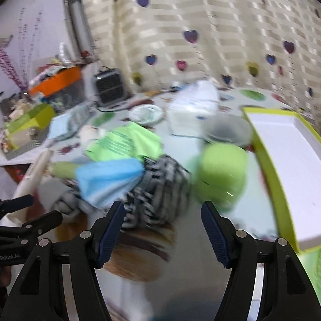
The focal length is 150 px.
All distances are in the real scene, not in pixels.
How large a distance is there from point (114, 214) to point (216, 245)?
0.068 metres

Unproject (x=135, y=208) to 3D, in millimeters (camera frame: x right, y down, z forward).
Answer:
(-28, 54, 163)

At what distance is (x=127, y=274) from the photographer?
4.82 inches

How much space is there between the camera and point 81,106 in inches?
16.85

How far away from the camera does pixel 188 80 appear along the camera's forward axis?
0.557m

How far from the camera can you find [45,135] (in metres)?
0.466

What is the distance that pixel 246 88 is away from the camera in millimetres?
435

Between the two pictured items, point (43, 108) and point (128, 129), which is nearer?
point (128, 129)

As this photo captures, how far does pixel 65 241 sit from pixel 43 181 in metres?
0.287

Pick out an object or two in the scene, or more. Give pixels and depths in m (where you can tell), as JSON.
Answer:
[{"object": "clear lidded tub", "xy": [226, 128]}, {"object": "mask", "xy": [111, 180], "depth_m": 0.163}, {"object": "striped cloth", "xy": [162, 187], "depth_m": 0.158}, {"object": "lime-edged white tray", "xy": [311, 173]}, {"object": "green jar", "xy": [222, 173], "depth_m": 0.125}]

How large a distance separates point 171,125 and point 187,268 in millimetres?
224

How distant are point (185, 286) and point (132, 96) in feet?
1.966

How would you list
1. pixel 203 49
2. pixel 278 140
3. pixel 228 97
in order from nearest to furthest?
pixel 278 140 → pixel 228 97 → pixel 203 49

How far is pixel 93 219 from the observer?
0.180m

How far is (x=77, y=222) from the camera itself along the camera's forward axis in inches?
7.06

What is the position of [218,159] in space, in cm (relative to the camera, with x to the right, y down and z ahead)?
(5.4, -0.1, 13.6)

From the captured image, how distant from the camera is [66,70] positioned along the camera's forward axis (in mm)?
512

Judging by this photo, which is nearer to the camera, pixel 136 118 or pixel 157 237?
pixel 157 237
